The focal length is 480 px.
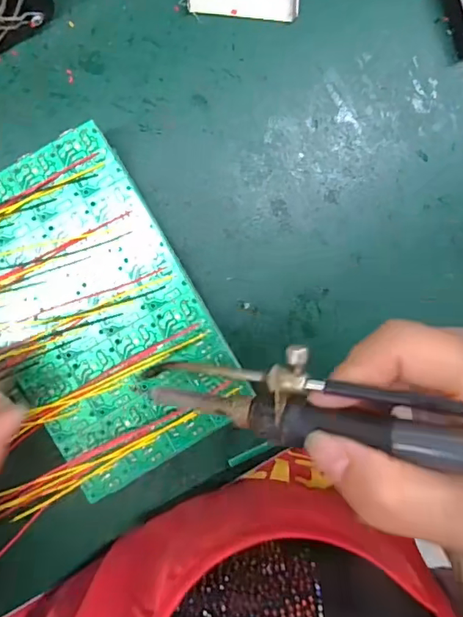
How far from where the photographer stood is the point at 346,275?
31.4 centimetres

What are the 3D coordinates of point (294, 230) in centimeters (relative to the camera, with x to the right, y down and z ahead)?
(3.9, -5.1, 30.6)

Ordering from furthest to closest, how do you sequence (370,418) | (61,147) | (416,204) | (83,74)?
(416,204) → (83,74) → (61,147) → (370,418)

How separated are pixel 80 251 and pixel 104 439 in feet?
0.33

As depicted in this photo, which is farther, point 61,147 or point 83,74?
point 83,74

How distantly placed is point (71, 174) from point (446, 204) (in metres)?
0.23

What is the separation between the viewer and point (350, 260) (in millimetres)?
313

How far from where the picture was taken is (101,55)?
10.95 inches

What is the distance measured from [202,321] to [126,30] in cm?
18.8

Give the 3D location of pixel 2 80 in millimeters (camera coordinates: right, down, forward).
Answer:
(-142, -141, 271)

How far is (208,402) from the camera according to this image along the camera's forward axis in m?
0.27

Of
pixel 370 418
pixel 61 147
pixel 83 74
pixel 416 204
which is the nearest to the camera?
pixel 370 418

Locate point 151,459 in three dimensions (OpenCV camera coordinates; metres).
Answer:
(-0.044, 0.079, 0.270)

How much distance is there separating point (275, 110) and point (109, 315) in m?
0.17

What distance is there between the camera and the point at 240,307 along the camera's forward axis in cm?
30.7

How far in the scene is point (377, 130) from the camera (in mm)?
306

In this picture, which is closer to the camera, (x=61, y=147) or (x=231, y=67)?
(x=61, y=147)

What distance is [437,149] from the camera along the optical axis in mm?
313

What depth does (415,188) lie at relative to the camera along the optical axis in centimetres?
31.3

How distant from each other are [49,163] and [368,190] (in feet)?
0.64

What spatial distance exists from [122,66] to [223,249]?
132 millimetres

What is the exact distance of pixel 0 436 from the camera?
20.5cm
